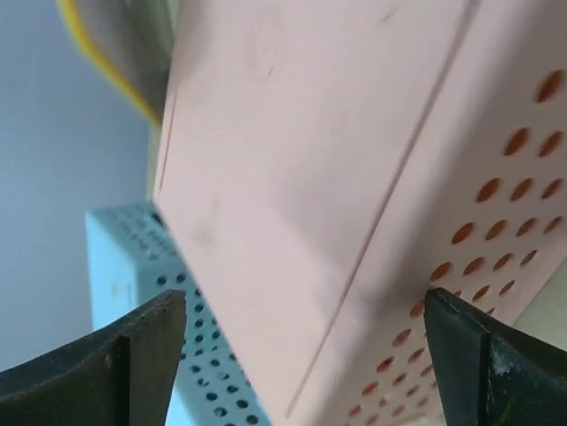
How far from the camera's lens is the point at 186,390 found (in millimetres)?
311

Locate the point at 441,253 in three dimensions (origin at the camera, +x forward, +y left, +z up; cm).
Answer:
(13.2, -4.6, -1.2)

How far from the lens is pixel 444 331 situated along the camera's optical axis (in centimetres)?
12.3

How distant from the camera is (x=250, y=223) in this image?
0.646ft

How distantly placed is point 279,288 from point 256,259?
0.066ft

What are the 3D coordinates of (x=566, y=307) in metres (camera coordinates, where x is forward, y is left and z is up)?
(0.168, -0.108, -0.036)

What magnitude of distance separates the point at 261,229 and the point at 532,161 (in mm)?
103

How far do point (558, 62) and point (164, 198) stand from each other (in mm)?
233

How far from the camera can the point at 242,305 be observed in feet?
0.69

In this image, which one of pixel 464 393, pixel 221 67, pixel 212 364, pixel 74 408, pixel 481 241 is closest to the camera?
pixel 74 408

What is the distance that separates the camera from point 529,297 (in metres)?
0.17

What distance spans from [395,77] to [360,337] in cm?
7.8

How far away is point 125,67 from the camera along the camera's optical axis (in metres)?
0.24

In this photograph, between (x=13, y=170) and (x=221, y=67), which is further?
(x=13, y=170)

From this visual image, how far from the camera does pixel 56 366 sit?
0.279ft

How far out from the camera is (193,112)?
24.2cm

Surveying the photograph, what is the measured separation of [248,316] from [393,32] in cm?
13.2

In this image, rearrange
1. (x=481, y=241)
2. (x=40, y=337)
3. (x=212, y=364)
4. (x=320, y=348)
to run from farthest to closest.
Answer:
(x=40, y=337) > (x=212, y=364) > (x=320, y=348) > (x=481, y=241)

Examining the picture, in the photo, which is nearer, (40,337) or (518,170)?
(518,170)

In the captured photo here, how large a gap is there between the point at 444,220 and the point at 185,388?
24.8 centimetres

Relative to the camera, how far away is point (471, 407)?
102mm

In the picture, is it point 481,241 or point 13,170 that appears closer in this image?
point 481,241

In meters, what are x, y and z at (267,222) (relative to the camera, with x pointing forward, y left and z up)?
(0.184, 0.006, -0.004)
